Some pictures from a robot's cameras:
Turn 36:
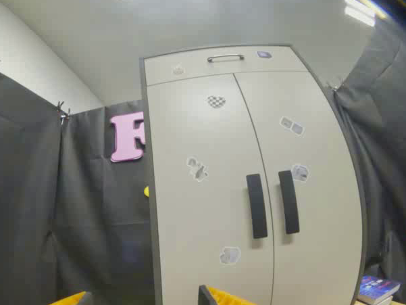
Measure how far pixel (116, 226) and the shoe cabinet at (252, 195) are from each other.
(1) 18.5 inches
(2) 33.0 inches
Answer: (2) 33.0 inches
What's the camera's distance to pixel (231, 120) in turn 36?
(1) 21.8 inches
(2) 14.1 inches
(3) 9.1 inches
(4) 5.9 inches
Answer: (1) 21.8 inches
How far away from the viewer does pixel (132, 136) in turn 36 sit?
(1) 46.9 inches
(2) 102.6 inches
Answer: (1) 46.9 inches
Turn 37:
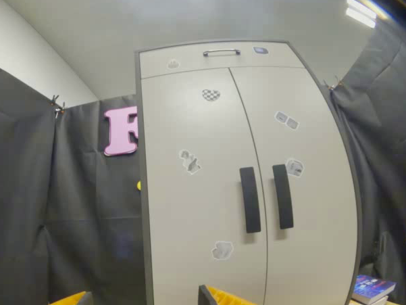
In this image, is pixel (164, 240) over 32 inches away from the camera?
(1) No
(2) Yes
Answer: (1) No
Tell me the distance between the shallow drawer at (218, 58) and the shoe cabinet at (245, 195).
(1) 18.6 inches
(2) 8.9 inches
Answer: (1) 18.6 inches
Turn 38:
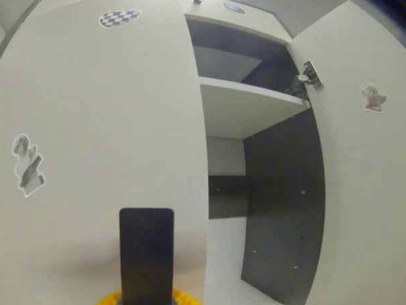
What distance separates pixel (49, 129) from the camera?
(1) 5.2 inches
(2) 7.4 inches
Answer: (1) 5.2 inches
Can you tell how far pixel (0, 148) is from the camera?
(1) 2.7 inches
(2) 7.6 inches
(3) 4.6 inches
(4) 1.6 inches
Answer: (3) 4.6 inches
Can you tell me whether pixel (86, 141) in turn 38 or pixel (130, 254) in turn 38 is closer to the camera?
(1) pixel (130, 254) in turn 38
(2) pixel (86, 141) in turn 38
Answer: (1) pixel (130, 254) in turn 38
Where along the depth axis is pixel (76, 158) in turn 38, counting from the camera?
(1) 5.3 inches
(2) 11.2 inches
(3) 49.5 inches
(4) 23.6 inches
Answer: (1) 5.3 inches
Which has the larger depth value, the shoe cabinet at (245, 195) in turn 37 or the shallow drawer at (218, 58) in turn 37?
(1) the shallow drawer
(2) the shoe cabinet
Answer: (1) the shallow drawer
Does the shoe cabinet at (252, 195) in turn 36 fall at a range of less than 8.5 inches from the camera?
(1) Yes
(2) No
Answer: (2) No
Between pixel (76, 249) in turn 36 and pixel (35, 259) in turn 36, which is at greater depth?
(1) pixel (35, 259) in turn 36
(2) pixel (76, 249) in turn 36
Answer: (2) pixel (76, 249) in turn 36
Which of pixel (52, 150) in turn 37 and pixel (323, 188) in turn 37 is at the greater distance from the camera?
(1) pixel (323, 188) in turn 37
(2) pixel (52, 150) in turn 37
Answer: (2) pixel (52, 150) in turn 37
